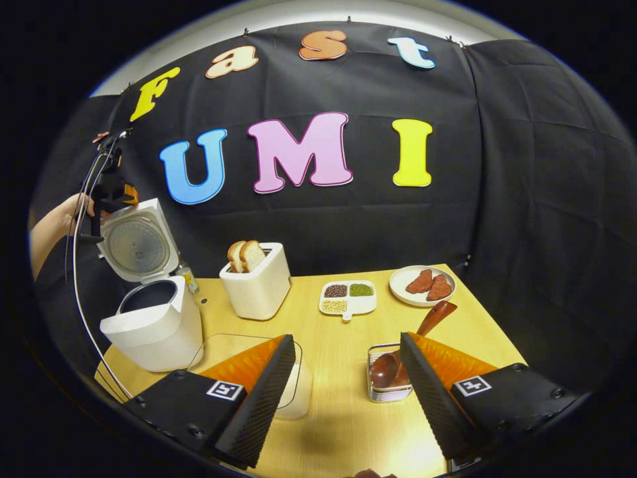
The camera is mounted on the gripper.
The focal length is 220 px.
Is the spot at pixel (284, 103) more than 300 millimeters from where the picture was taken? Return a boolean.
true
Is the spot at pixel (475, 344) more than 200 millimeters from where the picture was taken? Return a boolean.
true
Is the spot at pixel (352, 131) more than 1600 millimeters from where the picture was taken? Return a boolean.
false
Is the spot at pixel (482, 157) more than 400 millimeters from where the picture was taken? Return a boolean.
true
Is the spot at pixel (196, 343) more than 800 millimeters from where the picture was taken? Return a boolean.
false
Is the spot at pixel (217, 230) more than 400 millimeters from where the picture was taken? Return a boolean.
true
